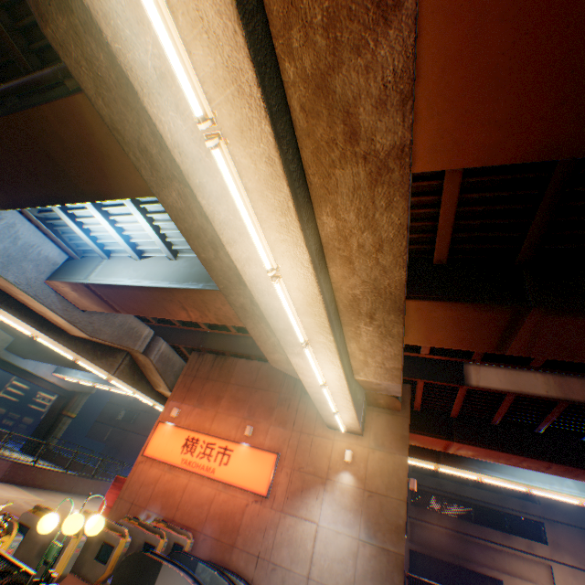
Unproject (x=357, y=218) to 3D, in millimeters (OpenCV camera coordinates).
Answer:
(1033, -1162, 4621)

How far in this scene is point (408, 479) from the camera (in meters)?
12.9

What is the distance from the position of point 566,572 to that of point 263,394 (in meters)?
32.1

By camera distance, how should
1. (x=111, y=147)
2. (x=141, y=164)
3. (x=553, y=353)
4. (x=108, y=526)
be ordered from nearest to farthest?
(x=141, y=164) → (x=111, y=147) → (x=553, y=353) → (x=108, y=526)

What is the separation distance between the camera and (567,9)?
9.73ft

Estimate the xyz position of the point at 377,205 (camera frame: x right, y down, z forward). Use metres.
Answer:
(1.27, -1.29, 4.33)

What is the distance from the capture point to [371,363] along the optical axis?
329 inches

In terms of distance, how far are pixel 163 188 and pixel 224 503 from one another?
1267 centimetres

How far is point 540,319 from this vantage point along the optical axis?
6410 mm

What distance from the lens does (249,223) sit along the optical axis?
14.1ft

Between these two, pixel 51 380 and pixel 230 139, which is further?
pixel 51 380

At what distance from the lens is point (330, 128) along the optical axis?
3668 millimetres

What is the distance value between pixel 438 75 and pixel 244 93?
2.48 metres

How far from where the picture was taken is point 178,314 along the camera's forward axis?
11367 mm

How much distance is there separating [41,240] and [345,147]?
13712 mm

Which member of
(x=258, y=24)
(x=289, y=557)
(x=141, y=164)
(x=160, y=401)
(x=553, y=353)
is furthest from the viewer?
(x=160, y=401)

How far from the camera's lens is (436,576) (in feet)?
90.7

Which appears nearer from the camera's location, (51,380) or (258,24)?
(258,24)

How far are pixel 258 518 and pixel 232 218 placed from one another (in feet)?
40.2

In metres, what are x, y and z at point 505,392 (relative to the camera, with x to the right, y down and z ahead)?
(8.93, 4.19, 12.24)

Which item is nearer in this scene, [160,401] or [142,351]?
[142,351]

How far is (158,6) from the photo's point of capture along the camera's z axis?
2.63 metres

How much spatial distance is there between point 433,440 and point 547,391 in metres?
5.71
